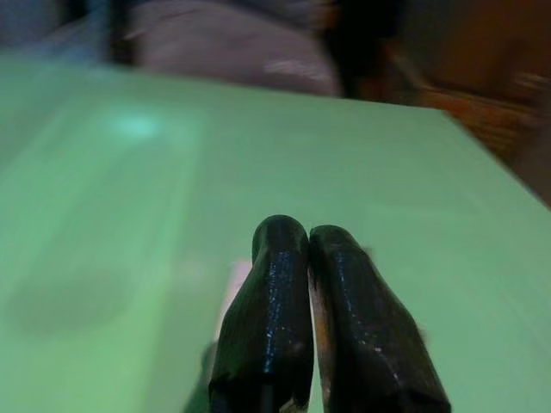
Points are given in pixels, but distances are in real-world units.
Now find how far the point at [86, 268] is from the point at [223, 265]. -> roughly 83 mm
I want to know how far the point at [360, 300] is from the camera. -> Roughly 65 mm from the viewpoint.
What's the depth of the point at [529, 59] in this frame? -> Looks like 789 mm.
